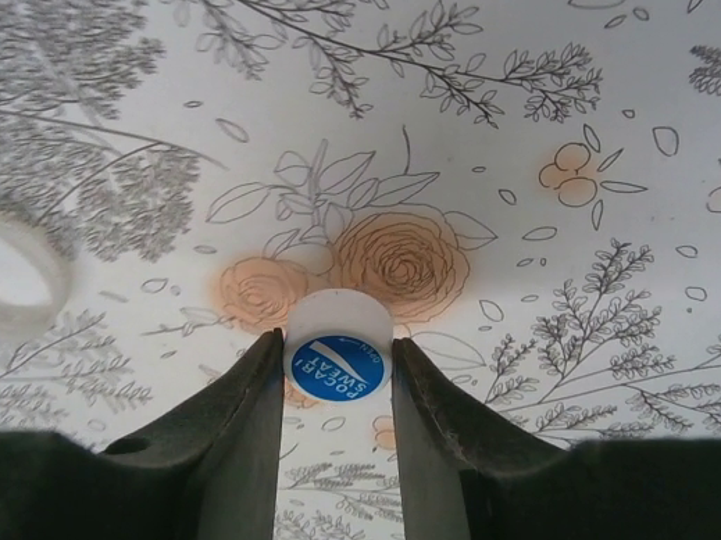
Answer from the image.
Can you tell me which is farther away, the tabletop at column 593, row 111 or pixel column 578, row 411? pixel column 578, row 411
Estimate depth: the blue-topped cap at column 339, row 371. 138 millimetres
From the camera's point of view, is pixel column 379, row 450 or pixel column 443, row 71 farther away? pixel column 379, row 450
